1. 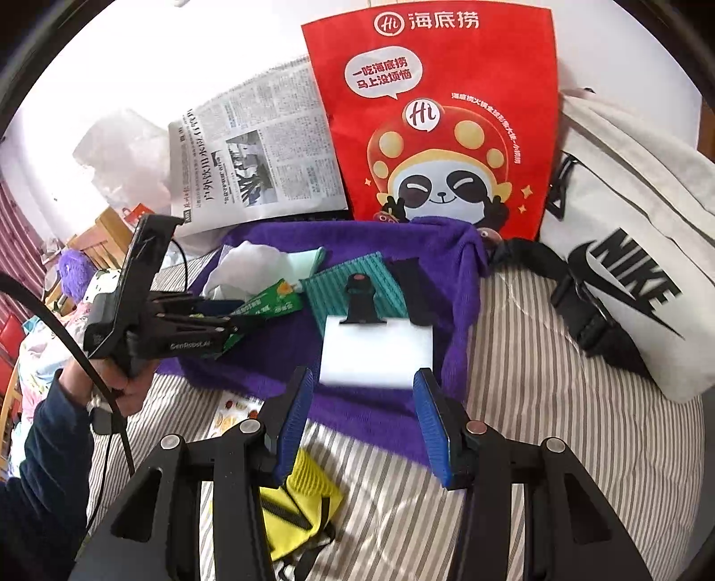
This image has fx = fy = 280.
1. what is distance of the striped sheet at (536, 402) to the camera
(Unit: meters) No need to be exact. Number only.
0.18
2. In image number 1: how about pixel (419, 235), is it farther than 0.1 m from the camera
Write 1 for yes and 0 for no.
1
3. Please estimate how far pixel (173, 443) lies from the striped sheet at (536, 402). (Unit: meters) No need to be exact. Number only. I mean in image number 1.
0.24
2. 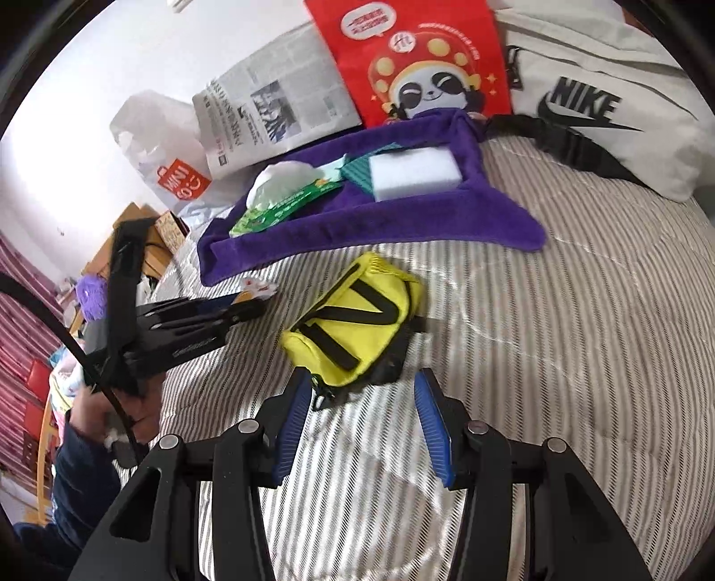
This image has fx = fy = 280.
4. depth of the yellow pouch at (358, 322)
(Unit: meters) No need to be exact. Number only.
0.19
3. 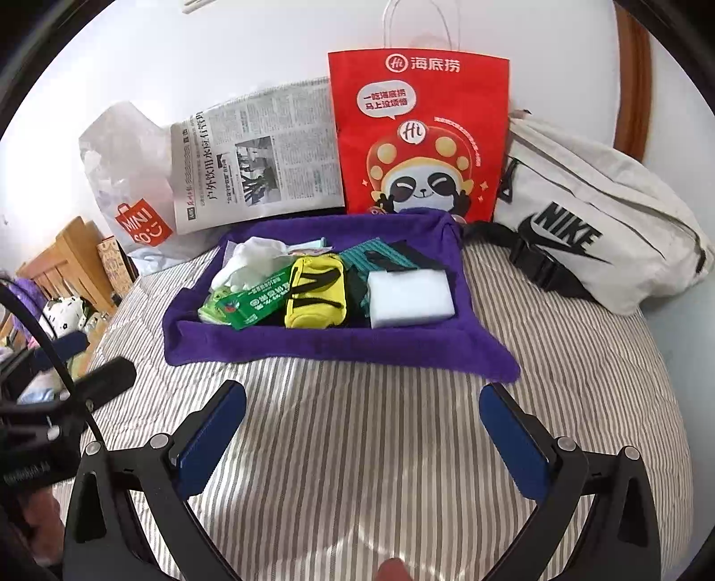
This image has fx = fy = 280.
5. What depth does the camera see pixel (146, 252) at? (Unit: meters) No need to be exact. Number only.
0.38
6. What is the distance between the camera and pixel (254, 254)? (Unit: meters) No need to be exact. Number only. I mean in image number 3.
0.31
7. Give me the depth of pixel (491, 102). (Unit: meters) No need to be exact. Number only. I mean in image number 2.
0.27
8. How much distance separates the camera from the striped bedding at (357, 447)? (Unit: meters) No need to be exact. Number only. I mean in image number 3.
0.21
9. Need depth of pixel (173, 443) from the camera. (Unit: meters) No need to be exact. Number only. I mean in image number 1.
0.06
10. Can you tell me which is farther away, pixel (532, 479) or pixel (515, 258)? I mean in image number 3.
pixel (515, 258)
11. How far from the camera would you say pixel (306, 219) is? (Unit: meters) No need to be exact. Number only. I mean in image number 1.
0.36
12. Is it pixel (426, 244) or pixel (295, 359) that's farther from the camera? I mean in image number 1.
pixel (426, 244)
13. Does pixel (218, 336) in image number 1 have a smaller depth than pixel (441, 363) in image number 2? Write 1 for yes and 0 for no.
0
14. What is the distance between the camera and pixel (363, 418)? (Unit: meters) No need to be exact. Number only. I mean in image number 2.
0.16
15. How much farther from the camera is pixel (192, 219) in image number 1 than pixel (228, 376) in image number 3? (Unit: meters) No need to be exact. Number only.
0.07
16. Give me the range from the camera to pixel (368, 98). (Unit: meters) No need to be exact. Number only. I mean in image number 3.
0.28
